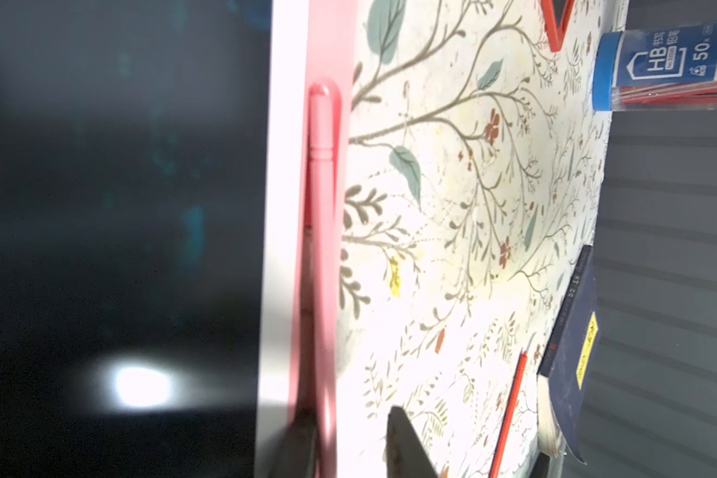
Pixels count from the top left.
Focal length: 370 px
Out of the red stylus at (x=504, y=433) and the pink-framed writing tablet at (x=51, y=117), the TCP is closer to the pink-framed writing tablet.
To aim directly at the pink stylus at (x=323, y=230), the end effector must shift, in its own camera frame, up.
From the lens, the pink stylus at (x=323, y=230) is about 8.6 centimetres away.
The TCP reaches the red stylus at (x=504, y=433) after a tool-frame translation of 11.1 centimetres right, 16.0 centimetres down and 10.7 centimetres forward.
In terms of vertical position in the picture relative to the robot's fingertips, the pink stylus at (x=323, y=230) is further up.
